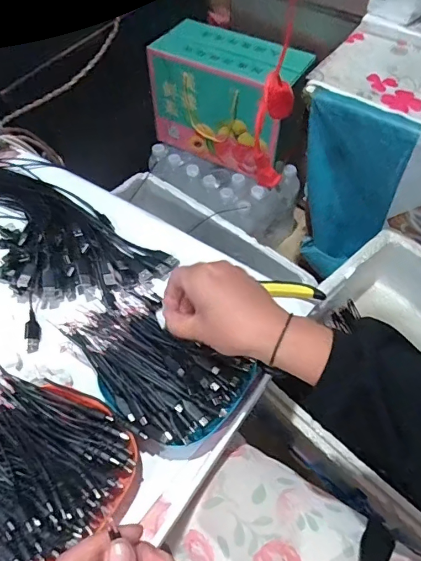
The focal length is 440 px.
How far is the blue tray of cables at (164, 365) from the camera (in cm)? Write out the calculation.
Endpoints: (62, 323), (216, 431)
Physical span: about 18.7 cm
Span in pixels = sqrt((216 - 62)^2 + (431 - 323)^2) = 188 px
Distance = focal length * physical span / span in pixels = 440 * 18.7 / 188 = 43.8 cm
